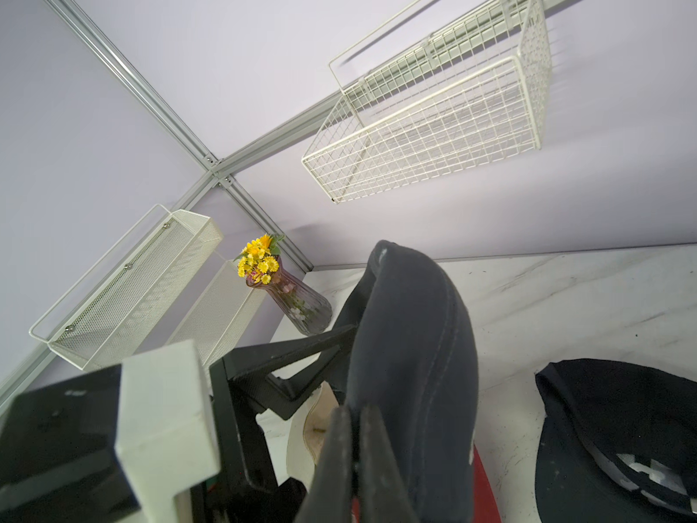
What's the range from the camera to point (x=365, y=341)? 10.5 centimeters
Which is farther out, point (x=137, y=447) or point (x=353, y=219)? Point (x=353, y=219)
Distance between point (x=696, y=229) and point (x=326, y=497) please 62.4 centimeters
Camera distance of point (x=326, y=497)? 6.2 centimeters
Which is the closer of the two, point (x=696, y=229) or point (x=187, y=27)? Point (x=696, y=229)
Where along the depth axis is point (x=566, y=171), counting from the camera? 42.8 centimeters
